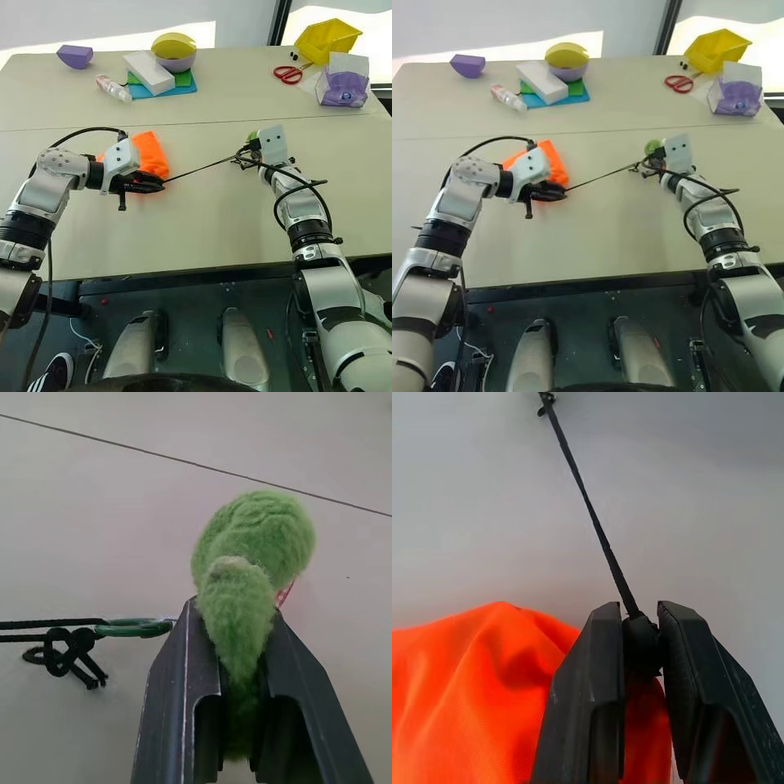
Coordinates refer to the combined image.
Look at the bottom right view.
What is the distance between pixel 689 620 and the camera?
3.03 inches

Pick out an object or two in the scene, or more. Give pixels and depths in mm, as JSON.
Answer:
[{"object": "fabric", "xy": [447, 695], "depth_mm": 90}]

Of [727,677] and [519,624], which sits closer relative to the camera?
[727,677]

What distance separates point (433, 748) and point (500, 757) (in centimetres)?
1.9

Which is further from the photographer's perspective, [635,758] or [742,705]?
[635,758]

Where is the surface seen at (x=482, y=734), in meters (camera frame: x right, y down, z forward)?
(-0.026, 0.036, 0.082)

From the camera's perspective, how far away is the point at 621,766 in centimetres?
6.3

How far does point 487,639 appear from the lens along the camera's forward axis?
10.6 cm

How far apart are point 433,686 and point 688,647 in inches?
2.83

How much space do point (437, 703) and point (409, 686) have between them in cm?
2.0

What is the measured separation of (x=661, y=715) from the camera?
0.083 m

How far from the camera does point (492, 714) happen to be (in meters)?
0.086

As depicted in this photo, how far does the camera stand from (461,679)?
93 millimetres

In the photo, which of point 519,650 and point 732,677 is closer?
point 732,677

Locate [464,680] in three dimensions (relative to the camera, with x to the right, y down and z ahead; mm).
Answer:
(-35, 26, 93)

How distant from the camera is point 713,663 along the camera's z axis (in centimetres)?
6.6

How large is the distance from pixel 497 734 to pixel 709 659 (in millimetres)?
55

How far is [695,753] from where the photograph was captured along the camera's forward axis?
6.3cm
